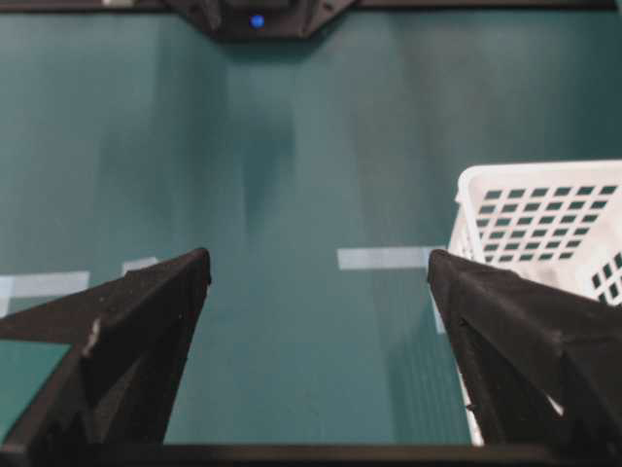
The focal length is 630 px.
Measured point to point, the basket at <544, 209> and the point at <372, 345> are 15.4 centimetres apart.
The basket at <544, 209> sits 42.8 centimetres from the camera.
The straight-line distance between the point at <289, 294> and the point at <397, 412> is 11.8 centimetres.
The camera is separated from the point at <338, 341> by 46.4 centimetres.
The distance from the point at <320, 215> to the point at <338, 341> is 11.0 centimetres.
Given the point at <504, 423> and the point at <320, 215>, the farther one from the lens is the point at <320, 215>.
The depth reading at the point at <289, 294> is 48.1 centimetres.
